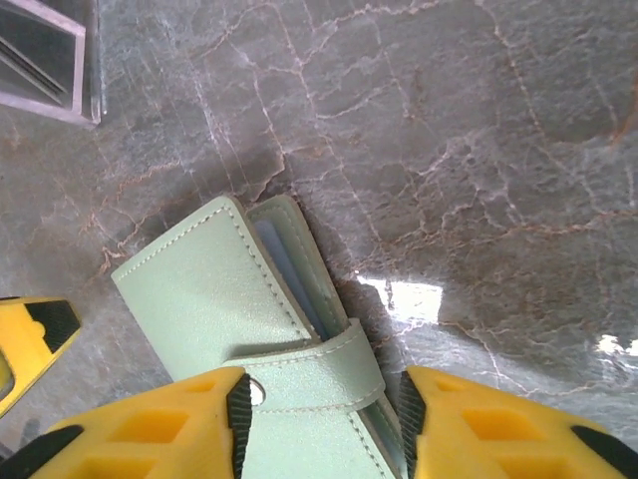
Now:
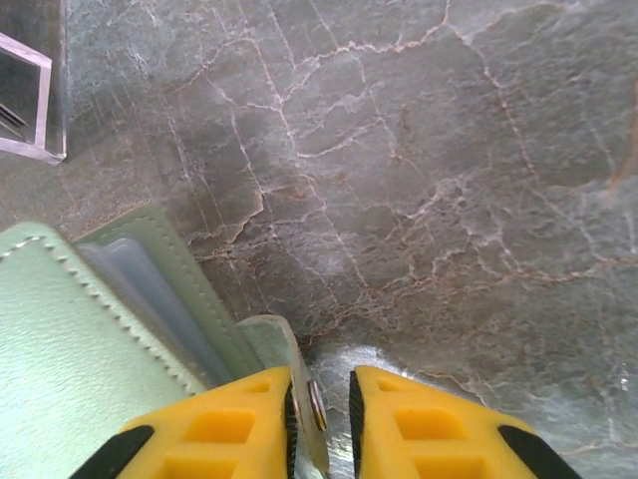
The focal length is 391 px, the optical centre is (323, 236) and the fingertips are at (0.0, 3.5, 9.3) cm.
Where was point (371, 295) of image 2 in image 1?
[384, 249]
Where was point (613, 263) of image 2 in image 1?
[612, 216]
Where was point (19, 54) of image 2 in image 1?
[55, 23]
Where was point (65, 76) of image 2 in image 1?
[98, 44]
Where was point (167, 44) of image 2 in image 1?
[193, 10]
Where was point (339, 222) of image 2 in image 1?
[355, 179]
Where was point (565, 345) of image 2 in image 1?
[564, 294]
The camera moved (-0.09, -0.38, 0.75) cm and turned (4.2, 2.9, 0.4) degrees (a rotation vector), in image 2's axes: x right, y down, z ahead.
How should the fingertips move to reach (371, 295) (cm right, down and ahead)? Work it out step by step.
Match in image 1: (384, 249)
Lens distortion: small
With the camera's turn undone = (384, 249) rotated by (-4.2, -2.9, -0.4) degrees = (364, 277)
Parallax in y = 277 - 295 = -18 px
Pixels from centre = 277 - 236 = 41 px
Depth = (focal length × move down - pixels from centre × move ahead) / parallax = (391 × (-0.38) - 41 × 0.75) / (-18) = (-148.58 - 30.75) / (-18) = -179.33 / (-18) = 10.0 cm
Right of the camera = (x - centre x) × depth / focal length = (371 - 323) × 10.0 / 391 = 1.2 cm
Down from the camera = (y - centre y) × depth / focal length = (295 - 236) × 10.0 / 391 = 1.5 cm
From the fingertips = (right, down, depth) - fingertips = (1.2, 1.5, 10.0) - (0.0, 3.5, 9.3) = (1.2, -2.0, 0.7) cm
Between the fingers? maybe
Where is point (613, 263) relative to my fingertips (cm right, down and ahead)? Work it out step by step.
Match in image 1: (612, 216)
Lens distortion: small
With the camera's turn undone = (612, 216) rotated by (-4.2, -2.9, -0.4) degrees = (582, 243)
Parallax in x = 582 - 613 = -31 px
Pixels from centre = 582 - 323 = 259 px
Depth = (focal length × move right - pixels from centre × move ahead) / parallax = (391 × (-0.09) - 259 × 0.75) / (-31) = (-35.19 - 194.25) / (-31) = -229.44 / (-31) = 7.4 cm
Right of the camera = (x - centre x) × depth / focal length = (613 - 323) × 7.4 / 391 = 5.5 cm
Down from the camera = (y - centre y) × depth / focal length = (263 - 236) × 7.4 / 391 = 0.5 cm
From the fingertips = (right, down, depth) - fingertips = (5.5, 0.5, 7.4) - (0.0, 3.5, 9.3) = (5.5, -3.0, -1.9) cm
Between the fingers? no
